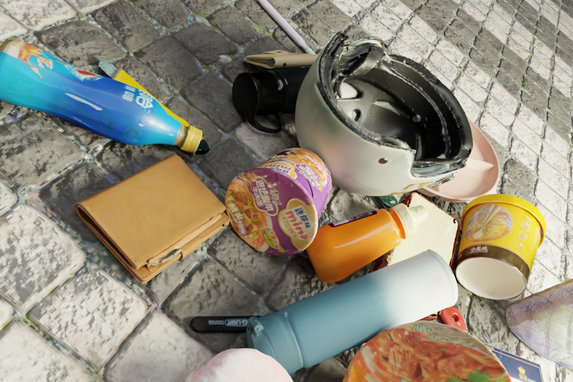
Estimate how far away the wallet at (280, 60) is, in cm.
75.5
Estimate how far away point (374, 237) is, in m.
0.543
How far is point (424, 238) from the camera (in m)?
0.583
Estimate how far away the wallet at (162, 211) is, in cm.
51.6
